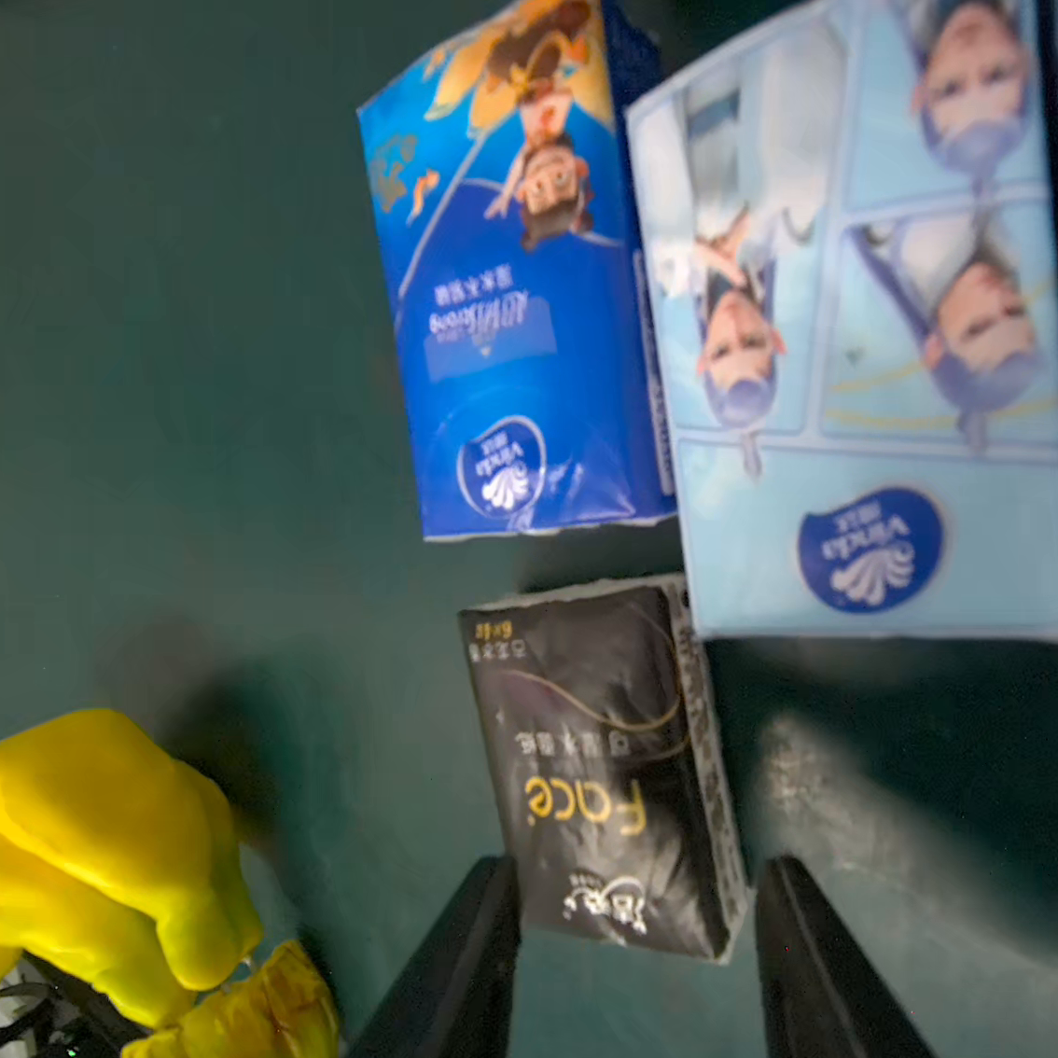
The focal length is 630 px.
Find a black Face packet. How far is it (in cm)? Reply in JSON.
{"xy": [592, 690], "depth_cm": 10.9}
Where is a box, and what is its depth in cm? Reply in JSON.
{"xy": [493, 134], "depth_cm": 9.6}
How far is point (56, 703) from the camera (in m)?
0.291
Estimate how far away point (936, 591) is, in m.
0.075
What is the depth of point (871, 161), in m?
0.073
